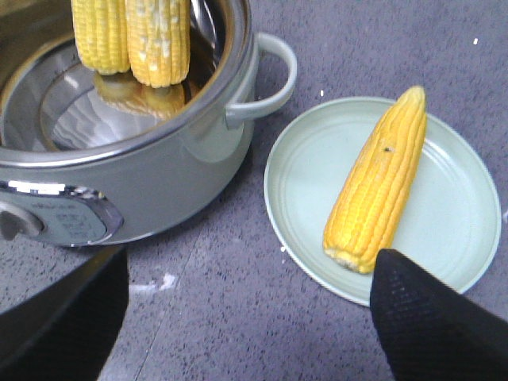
When the pot at (96, 172) is moved to the cream plate at (448, 230), does it go right or left in the photo?
right
The cream plate at (448, 230) doesn't move, so does the pot at (96, 172) have to travel farther from the camera or closer to the camera to get to it?
farther
For the pot at (96, 172) to reach the cream plate at (448, 230), which vertical direction in the image does it need to move?
down
